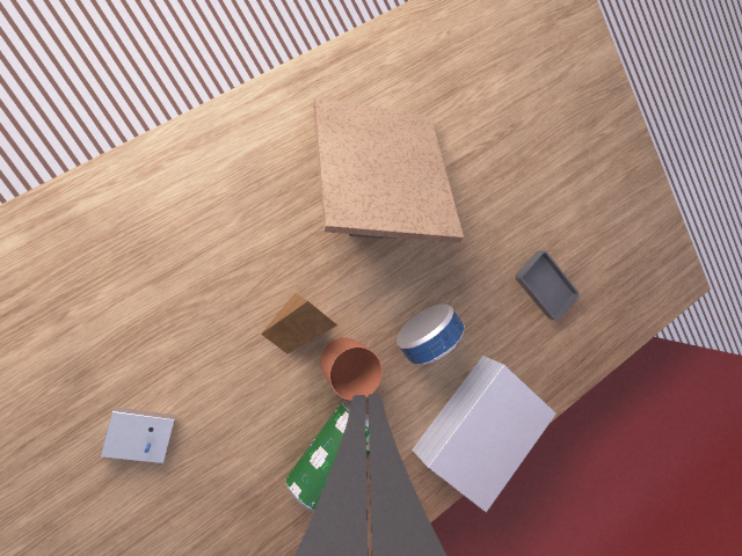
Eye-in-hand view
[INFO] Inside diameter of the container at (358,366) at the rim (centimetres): 6.2 cm
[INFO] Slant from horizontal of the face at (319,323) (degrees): 54°
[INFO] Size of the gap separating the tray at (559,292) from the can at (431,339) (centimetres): 12.7 cm
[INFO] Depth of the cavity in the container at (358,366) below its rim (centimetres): 5.9 cm
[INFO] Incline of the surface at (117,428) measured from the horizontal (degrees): 0°
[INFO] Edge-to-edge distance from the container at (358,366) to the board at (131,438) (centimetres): 17.7 cm
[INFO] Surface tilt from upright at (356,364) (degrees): 90°
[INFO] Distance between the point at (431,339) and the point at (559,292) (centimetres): 26.6 cm
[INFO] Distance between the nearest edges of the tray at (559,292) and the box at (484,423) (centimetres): 11.1 cm
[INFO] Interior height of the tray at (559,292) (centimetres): 1.2 cm
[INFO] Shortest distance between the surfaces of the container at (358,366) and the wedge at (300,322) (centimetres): 3.1 cm
